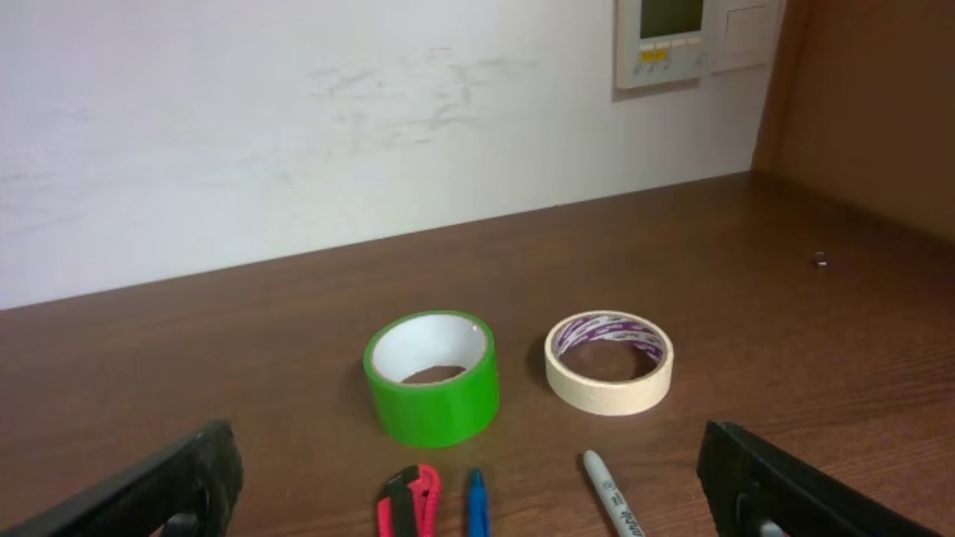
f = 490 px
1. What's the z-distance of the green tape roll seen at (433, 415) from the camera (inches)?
12.0 in.
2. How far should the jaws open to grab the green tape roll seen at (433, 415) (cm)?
8.2 cm.
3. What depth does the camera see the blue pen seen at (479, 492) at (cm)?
27.5 cm.
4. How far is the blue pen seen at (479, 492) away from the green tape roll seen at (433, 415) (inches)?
2.2 in.
